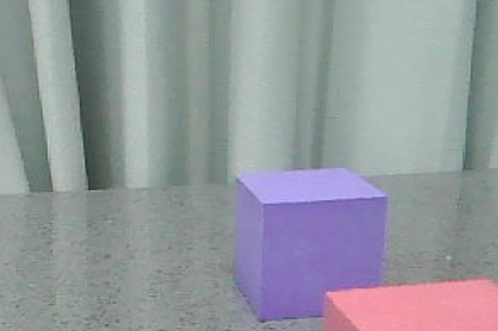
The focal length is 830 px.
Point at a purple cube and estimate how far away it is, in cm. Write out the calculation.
Location: (308, 226)
Edges: (237, 244), (384, 244)
Size in pixels = 384 - 237 = 147 px
Real size: about 7.5 cm
Depth = focal length * real size / size in pixels = 830 * 7.5 / 147 = 42.3 cm
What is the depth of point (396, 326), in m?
0.26
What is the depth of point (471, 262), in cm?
47.8
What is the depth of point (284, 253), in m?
0.40
